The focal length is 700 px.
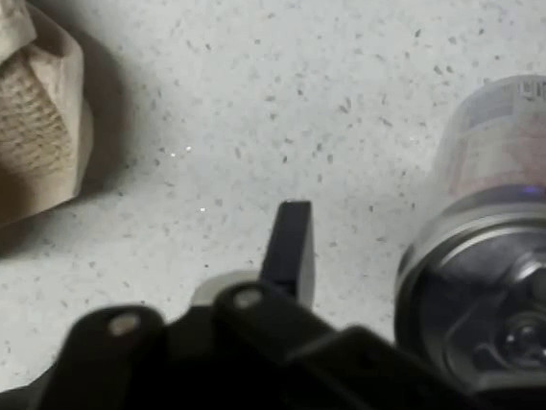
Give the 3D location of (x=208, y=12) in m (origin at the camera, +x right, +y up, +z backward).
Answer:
(-0.022, 0.065, -0.240)

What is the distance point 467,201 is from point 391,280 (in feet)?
0.41

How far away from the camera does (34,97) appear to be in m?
0.24

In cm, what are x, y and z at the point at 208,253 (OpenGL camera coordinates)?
(-2.4, -1.8, -27.9)

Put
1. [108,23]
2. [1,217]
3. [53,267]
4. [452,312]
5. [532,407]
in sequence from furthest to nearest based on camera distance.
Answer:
[53,267] > [1,217] > [108,23] > [452,312] > [532,407]

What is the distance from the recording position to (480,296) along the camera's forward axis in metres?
0.13

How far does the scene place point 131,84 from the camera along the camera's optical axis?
0.852ft

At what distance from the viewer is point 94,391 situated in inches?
3.96

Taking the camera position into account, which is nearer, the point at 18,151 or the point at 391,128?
the point at 391,128

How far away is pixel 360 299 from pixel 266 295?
0.495 feet

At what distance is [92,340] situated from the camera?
0.11 metres

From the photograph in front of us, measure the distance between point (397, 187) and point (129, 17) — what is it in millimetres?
111

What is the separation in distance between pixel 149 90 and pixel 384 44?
0.288 ft

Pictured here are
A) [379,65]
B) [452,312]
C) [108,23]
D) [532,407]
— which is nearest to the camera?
[532,407]

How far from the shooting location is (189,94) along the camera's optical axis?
0.25 meters

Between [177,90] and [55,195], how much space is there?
0.06 metres

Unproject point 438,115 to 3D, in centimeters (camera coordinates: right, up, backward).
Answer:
(5.5, 3.0, -22.9)

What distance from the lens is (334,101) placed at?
0.781 ft

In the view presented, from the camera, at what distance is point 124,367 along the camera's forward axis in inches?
4.09

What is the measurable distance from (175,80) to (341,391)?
18.3 centimetres

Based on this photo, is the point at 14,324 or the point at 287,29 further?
the point at 14,324

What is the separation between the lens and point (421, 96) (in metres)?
0.23

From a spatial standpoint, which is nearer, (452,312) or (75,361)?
(75,361)
